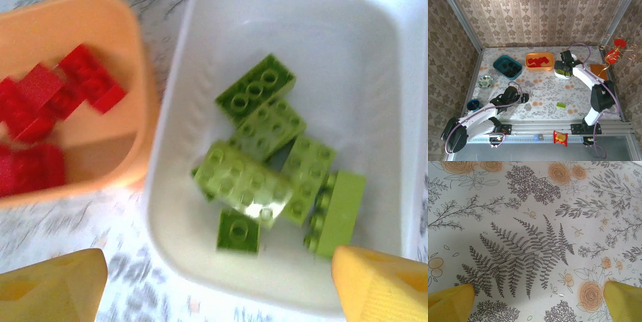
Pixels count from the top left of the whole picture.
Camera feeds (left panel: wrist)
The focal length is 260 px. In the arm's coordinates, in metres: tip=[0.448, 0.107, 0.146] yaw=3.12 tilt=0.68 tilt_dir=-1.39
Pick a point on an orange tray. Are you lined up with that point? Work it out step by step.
Orange tray: pixel (143, 100)
Going straight down, the gripper lands at: (240, 240)
Error right in the image ≈ -0.061 m
Error up in the image ≈ 0.098 m
Image right, in the arm's axes = (cos(yaw), sin(yaw)) = (cos(3.12), sin(3.12)) = (-1.000, 0.022)
Image up, in the arm's axes = (-sin(yaw), cos(yaw)) = (-0.022, -1.000)
Move = error right × image right + error up × image up = -0.061 × (-1.000, 0.022) + 0.098 × (-0.022, -1.000) = (0.059, -0.099) m
New position = tip + move = (0.448, 0.107) + (0.059, -0.099) = (0.507, 0.008) m
Distance to move = √(0.059² + (-0.099)²) = 0.115 m
Lined up (within 0.02 m)? 0.115 ≥ 0.02, so no
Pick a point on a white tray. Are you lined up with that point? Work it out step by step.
White tray: pixel (361, 60)
Going straight down, the gripper lands at: (240, 240)
Error right in the image ≈ 0.111 m
Error up in the image ≈ 0.148 m
Image right, in the arm's axes = (cos(yaw), sin(yaw)) = (cos(3.12), sin(3.12)) = (-1.000, 0.022)
Image up, in the arm's axes = (-sin(yaw), cos(yaw)) = (-0.022, -1.000)
Move = error right × image right + error up × image up = 0.111 × (-1.000, 0.022) + 0.148 × (-0.022, -1.000) = (-0.114, -0.146) m
New position = tip + move = (0.448, 0.107) + (-0.114, -0.146) = (0.334, -0.039) m
Distance to move = √((-0.114)² + (-0.146)²) = 0.185 m
Lined up (within 0.02 m)? 0.185 ≥ 0.02, so no
